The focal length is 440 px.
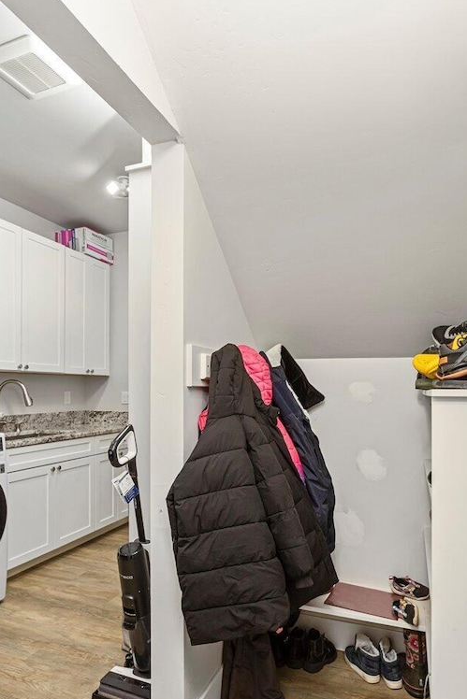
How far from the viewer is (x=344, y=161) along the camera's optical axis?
1.42 m

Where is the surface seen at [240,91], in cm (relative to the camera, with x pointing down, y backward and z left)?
(-72, -131, -2)

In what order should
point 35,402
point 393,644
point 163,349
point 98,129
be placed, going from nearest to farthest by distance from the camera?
point 163,349 < point 393,644 < point 98,129 < point 35,402

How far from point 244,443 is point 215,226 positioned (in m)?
0.82

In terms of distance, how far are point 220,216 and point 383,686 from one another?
194cm

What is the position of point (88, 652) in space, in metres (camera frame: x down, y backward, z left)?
(1.37, -1.87, 0.65)

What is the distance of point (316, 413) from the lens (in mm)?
2108

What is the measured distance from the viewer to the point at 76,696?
62.8 inches

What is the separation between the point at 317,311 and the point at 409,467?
0.81 meters

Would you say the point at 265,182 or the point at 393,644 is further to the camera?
the point at 393,644

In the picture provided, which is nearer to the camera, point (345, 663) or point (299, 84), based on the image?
point (299, 84)

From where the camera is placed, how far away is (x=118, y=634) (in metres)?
2.03

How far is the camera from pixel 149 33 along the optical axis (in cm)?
124

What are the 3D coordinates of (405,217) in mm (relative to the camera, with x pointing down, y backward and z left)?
(-433, -1514, -569)

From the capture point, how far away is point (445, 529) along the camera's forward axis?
1135 mm

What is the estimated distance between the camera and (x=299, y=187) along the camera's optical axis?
1.51 meters

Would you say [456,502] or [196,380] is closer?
[456,502]

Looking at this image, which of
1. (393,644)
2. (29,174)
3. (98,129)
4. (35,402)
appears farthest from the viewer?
(35,402)

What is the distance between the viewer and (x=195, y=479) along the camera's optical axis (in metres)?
1.23

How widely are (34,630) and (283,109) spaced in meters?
2.48

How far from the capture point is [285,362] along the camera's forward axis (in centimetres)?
204

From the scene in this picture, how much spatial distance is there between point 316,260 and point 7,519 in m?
2.28

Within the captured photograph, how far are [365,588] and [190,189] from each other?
1.84m
